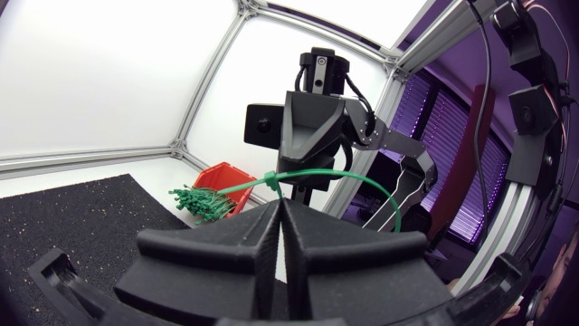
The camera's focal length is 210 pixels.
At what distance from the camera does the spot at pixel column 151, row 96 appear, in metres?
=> 0.608 metres
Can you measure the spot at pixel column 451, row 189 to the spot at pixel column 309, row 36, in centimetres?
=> 214.6 centimetres
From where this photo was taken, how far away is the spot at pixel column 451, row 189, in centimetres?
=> 162.5 centimetres
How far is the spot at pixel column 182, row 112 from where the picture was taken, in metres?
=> 0.826 metres
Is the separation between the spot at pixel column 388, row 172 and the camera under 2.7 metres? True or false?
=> true
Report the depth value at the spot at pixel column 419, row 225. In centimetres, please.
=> 109.5 centimetres
